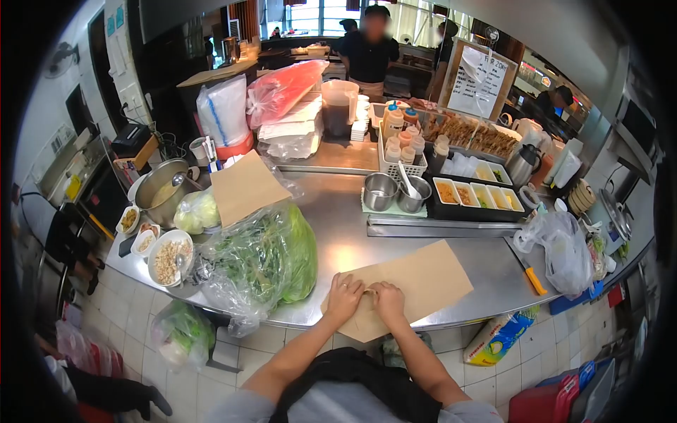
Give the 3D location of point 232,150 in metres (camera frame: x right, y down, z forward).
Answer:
(-0.480, -0.268, 0.839)

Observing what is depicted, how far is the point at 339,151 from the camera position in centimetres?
94.7

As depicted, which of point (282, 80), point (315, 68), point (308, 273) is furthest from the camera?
point (315, 68)

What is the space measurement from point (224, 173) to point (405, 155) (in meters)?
0.671

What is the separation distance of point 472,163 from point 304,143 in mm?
686

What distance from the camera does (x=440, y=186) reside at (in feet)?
2.540

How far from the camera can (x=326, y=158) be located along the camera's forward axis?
0.921 m

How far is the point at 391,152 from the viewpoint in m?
0.725

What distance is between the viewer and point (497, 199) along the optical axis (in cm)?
77.4

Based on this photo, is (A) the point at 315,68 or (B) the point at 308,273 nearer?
(B) the point at 308,273

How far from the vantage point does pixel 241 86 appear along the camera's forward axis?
695mm

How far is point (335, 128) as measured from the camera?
0.976 meters

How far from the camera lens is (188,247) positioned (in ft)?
1.999

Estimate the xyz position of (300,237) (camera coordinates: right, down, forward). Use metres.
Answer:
(-0.110, 0.068, 0.567)

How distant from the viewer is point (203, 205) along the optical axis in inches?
24.29

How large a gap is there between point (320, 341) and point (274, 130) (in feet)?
2.290

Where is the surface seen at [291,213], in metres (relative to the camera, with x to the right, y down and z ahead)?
(-0.149, 0.004, 0.624)

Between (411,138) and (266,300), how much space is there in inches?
28.48

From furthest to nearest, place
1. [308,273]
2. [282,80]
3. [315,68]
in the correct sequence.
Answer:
[315,68] → [282,80] → [308,273]

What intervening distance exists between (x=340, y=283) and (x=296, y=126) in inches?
22.49

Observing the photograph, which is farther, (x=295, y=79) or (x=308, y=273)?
(x=295, y=79)

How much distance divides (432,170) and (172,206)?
3.345 ft
